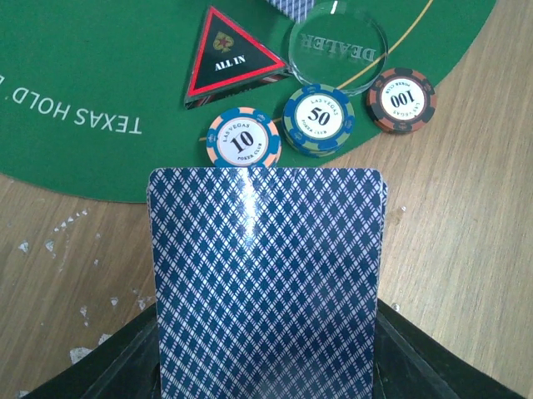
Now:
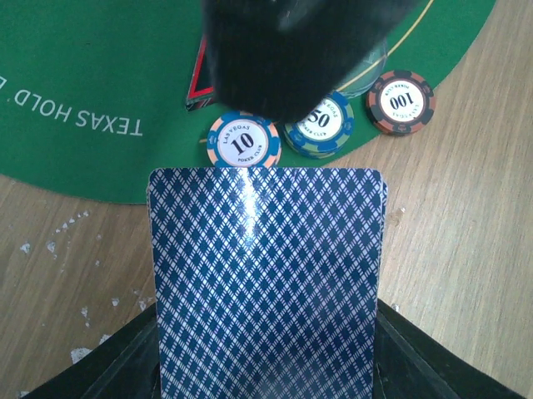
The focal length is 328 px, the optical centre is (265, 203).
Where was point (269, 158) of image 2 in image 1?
[269, 156]
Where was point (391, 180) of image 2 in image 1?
[392, 179]
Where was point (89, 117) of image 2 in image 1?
[88, 115]
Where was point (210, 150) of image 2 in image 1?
[209, 149]
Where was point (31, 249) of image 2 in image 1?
[29, 248]
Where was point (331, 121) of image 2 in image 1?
[331, 119]
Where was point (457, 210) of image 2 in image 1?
[458, 209]
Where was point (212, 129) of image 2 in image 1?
[212, 127]
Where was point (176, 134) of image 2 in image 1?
[176, 132]
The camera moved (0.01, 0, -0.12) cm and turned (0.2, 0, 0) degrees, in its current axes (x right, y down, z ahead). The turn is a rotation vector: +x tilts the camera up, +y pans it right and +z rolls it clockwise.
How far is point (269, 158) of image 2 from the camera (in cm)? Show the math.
In image 1: (269, 156)
Lens distortion: small
With the camera's turn undone = (269, 156) rotated by (-0.2, 0, 0) degrees = (269, 157)
Parallax in y = 157 - 158 = -1 px, too small to triangulate
Depth ≈ 17.7 cm
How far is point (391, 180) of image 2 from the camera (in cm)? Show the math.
In image 1: (392, 179)
Lens distortion: small
With the camera's turn undone = (392, 179) rotated by (-0.2, 0, 0) degrees = (392, 180)
Parallax in x = 392 - 391 = 1 px, too small to triangulate
Depth ≈ 19.3 cm
